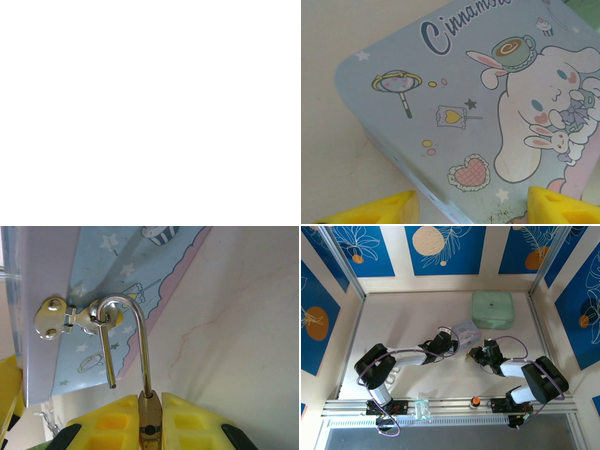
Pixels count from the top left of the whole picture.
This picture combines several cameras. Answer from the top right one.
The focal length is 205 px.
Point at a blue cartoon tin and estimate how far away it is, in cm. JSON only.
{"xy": [456, 104], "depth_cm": 10.0}
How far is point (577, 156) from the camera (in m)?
0.111
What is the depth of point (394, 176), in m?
0.148
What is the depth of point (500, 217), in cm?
8.8
